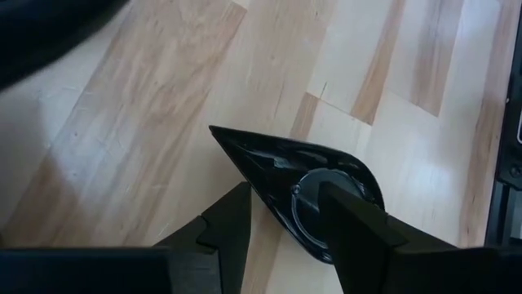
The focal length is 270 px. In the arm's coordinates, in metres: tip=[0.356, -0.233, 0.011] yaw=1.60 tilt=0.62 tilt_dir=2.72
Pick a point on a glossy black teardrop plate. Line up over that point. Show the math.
Glossy black teardrop plate: pixel (285, 166)
Where the gripper would land: (287, 195)
Offset right in the picture ≈ -0.001 m
Offset up in the picture ≈ 0.013 m
Picture right, in the arm's axes = (cos(yaw), sin(yaw)) = (cos(1.60), sin(1.60)) = (-0.029, 1.000)
Picture up, in the arm's axes = (-sin(yaw), cos(yaw)) = (-1.000, -0.029)
Move = offset right * picture right + offset up * picture up = -0.001 * (-0.029, 1.000) + 0.013 * (-1.000, -0.029) = (-0.013, -0.001) m
Goal = tip + move = (0.356, -0.233) + (-0.013, -0.001) = (0.343, -0.234) m
Distance to move = sqrt((-0.013)^2 + (-0.001)^2) = 0.013 m
Already lined up (within 0.02 m)? 0.013 < 0.02, so yes
